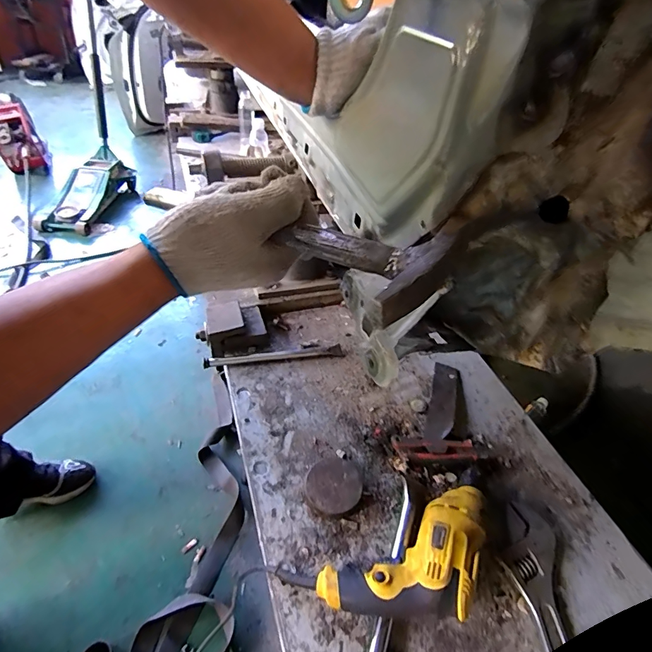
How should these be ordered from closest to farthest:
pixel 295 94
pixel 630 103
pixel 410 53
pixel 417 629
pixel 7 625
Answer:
pixel 630 103
pixel 410 53
pixel 295 94
pixel 417 629
pixel 7 625

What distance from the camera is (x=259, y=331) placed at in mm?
783

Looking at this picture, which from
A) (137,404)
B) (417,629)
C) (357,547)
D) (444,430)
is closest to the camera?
(417,629)

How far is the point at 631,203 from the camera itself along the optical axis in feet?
0.755

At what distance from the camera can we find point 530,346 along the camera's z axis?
310mm

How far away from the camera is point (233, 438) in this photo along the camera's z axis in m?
1.208

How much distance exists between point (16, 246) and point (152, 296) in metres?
2.077

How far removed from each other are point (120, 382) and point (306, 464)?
97.4cm

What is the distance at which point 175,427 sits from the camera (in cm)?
122.6

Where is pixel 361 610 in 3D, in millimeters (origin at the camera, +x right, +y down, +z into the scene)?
(40, 323, 457)

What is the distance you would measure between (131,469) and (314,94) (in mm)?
1091

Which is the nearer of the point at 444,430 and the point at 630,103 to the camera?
the point at 630,103

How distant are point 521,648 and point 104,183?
7.947ft

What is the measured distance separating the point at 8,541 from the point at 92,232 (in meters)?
1.449

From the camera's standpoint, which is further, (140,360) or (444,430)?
(140,360)

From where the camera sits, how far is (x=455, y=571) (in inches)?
18.01

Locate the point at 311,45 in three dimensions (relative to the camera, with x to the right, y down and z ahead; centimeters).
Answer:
(-1.3, -24.8, 35.7)

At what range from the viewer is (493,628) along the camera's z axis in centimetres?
48.7

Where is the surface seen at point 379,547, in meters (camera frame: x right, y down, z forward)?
(0.072, 0.299, 0.544)

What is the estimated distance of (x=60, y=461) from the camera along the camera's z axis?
3.497ft

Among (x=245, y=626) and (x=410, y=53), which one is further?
(x=245, y=626)

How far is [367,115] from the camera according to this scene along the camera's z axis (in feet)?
1.075

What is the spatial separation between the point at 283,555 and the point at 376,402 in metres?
0.290
